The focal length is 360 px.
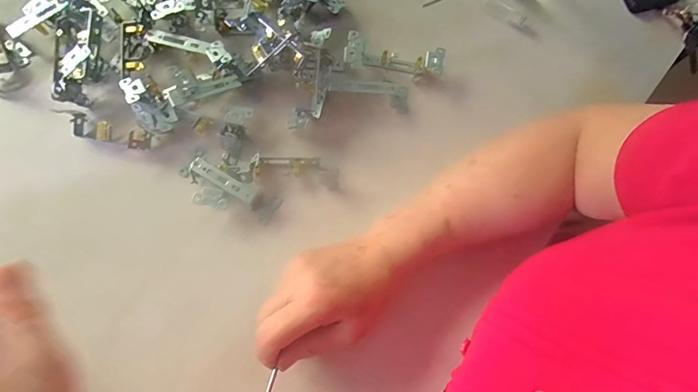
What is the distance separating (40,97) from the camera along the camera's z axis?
0.368 metres

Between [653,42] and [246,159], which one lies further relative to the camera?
[653,42]

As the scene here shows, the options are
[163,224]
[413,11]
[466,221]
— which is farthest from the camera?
[413,11]

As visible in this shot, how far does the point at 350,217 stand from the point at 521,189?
0.161 metres

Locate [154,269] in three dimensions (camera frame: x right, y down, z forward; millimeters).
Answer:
(-188, 72, 345)

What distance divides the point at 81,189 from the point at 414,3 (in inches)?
16.33

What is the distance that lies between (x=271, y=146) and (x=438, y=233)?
18.9 centimetres

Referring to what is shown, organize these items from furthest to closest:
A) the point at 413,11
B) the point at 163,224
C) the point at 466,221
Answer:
the point at 413,11 → the point at 163,224 → the point at 466,221

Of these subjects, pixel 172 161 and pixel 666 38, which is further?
pixel 666 38

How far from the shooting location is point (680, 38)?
44.2cm

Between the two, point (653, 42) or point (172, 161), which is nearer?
point (172, 161)

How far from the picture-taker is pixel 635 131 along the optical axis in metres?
0.267

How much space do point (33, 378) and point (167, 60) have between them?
1.085 feet

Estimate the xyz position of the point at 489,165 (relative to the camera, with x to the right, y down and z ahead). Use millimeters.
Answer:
(130, -28, 329)

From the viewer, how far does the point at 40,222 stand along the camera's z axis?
0.346 m

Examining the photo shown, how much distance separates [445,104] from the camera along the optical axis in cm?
39.8

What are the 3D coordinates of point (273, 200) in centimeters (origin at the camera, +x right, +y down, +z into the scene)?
(-7.6, 0.5, 36.1)

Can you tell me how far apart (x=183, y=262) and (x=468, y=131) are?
1.066ft

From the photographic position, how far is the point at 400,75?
15.88 inches

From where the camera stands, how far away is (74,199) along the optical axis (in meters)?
0.354

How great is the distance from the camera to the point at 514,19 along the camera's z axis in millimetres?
423

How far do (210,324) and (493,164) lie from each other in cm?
30.7

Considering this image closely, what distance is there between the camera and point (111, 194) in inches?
14.07
